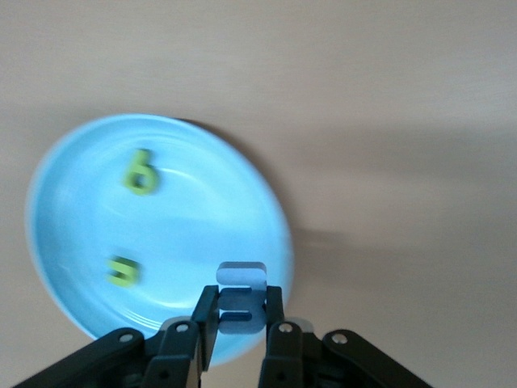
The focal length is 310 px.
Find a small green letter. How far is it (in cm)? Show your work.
Location: (140, 179)
Edge pixels: (129, 166), (157, 179)
Size in pixels = sqrt((157 - 129)^2 + (179 - 166)^2) = 31 px
Physical size: about 2.3 cm
Distance from the camera = focal length * physical size / size in pixels = 310 * 2.3 / 31 = 23.0 cm
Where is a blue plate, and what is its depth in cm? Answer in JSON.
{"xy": [144, 201], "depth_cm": 24.1}
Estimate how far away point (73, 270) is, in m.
0.26
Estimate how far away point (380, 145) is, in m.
0.21
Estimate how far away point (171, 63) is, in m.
0.22
